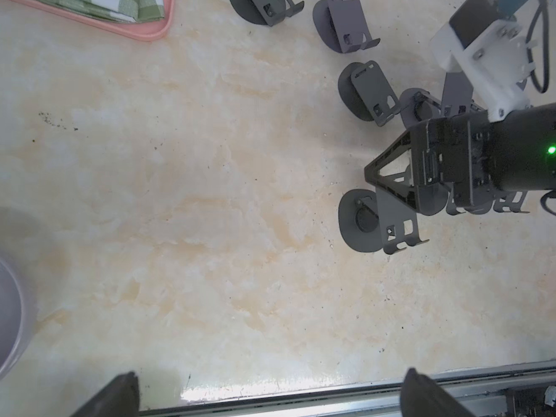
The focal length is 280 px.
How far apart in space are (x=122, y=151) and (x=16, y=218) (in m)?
0.110

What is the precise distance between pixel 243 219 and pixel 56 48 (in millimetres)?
254

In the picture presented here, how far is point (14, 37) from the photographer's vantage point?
0.272m

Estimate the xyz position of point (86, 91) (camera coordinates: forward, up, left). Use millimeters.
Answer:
(288, 113, 199)

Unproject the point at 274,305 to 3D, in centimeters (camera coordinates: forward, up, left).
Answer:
(32.0, -10.5, 0.5)

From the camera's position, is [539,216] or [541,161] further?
[539,216]

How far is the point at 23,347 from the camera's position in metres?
0.201

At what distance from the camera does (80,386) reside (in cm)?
23.9

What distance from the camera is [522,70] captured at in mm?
231

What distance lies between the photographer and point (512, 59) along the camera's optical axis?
0.753ft

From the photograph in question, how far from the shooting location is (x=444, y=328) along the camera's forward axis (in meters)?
0.403

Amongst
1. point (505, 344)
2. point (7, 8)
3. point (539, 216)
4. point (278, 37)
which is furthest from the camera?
point (539, 216)

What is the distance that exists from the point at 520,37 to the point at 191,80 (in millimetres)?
302

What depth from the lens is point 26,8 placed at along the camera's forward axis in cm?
27.8

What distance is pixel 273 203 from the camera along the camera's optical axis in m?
0.344

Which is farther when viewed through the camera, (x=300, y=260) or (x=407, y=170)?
(x=300, y=260)

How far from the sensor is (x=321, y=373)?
325 millimetres

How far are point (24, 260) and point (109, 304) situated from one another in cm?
8.2

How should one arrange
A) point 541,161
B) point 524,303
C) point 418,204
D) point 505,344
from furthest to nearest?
point 524,303 > point 505,344 > point 418,204 > point 541,161

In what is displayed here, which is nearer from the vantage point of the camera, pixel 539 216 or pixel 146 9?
pixel 146 9

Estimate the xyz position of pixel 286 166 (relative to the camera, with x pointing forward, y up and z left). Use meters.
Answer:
(0.360, 0.048, -0.010)

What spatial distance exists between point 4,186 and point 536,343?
0.735m

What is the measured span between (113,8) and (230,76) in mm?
135
